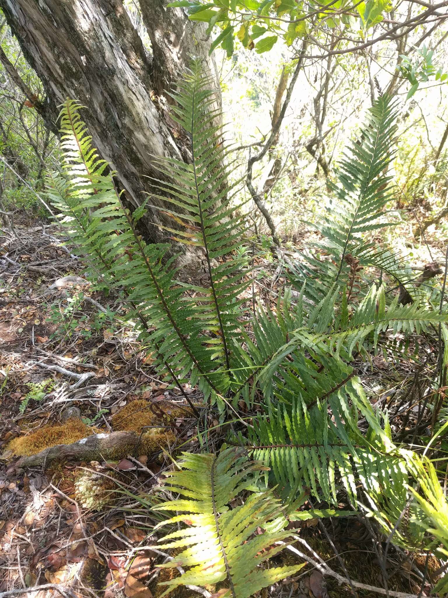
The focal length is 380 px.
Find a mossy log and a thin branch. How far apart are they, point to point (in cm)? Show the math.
Mossy log: pixel (88, 450), depth ~ 83.3 cm
Thin branch: pixel (266, 149), depth ~ 136.9 cm
Difference across the image ~ 99.1 cm
Depth difference = 136.9 - 83.3 = 53.6 cm
Total distance = sqrt(difference across the image**2 + depth difference**2) = sqrt(99.1**2 + 53.6**2) = 112.7 cm
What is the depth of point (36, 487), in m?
0.811
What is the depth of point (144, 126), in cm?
101.7
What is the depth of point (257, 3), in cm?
62.0
